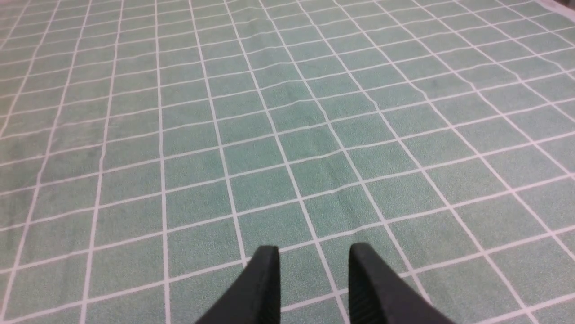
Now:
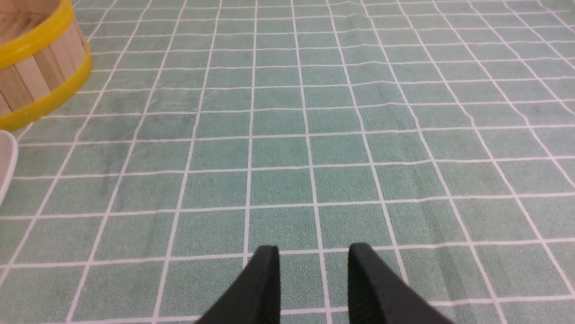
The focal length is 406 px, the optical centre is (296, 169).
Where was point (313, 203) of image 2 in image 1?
[232, 214]
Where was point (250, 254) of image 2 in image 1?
[172, 279]
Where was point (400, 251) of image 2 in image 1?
[321, 243]
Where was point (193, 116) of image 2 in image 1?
[99, 148]
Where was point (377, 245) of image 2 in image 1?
[298, 242]
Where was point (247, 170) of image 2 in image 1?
[161, 193]
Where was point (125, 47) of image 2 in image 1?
[20, 89]
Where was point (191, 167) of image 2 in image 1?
[101, 202]
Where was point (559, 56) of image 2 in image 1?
[450, 29]
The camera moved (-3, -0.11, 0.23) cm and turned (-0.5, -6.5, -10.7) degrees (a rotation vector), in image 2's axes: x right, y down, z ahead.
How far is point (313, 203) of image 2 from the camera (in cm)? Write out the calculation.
In image 1: (232, 214)
Lens distortion: small
With the camera's turn undone = (232, 214) rotated by (0.5, 6.5, 10.7) degrees = (272, 202)
Shift in x = 272 - 313 = -41 px
Pixels from centre = 272 - 296 = -24 px
Depth = (focal length * move right - pixels from centre * move ahead) / shift = (406 * (-3) - (-24) * 0.23) / (-41) = (-1218 - (-5.52)) / (-41) = -1212.48 / (-41) = 29.6 cm
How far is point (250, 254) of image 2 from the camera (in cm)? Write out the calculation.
In image 1: (172, 279)
Lens distortion: small
With the camera's turn undone = (172, 279) rotated by (0.5, 6.5, 10.7) degrees = (204, 252)
Shift in x = 204 - 250 = -46 px
Pixels from centre = 204 - 296 = -92 px
Depth = (focal length * move right - pixels from centre * move ahead) / shift = (406 * (-3) - (-92) * 0.23) / (-46) = (-1218 - (-21.16)) / (-46) = -1196.84 / (-46) = 26.0 cm
